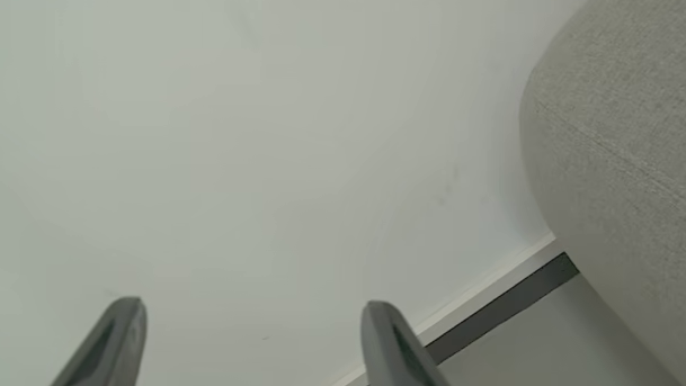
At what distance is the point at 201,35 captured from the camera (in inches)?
20.71

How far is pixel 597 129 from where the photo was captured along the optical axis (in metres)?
0.353

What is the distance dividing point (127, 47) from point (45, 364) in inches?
16.59

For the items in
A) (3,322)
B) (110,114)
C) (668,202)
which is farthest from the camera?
(3,322)

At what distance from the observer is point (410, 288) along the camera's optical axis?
690 mm

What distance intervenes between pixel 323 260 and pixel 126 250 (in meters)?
0.231

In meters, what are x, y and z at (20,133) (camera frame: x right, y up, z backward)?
(-0.326, 0.064, -0.528)

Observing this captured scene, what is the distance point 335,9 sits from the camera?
0.539m

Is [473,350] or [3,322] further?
[473,350]

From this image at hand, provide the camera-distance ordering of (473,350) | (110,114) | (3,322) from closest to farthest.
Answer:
(110,114)
(3,322)
(473,350)

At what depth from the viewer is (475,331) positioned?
28.60 inches

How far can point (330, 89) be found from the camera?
22.40 inches

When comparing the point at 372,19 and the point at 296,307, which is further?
the point at 296,307

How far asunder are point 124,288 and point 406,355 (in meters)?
0.599

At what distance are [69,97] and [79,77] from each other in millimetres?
23

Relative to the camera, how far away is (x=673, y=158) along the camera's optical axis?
294 millimetres

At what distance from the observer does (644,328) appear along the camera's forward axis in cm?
36.1

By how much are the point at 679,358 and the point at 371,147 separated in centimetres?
35.3

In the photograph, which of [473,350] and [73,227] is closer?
[73,227]

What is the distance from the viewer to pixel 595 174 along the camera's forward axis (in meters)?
0.350

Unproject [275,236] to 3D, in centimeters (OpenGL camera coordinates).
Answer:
(-7.9, -5.0, -62.8)

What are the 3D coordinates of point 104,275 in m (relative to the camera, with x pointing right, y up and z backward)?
(-0.282, -0.094, -0.609)

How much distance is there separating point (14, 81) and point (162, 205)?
187 millimetres
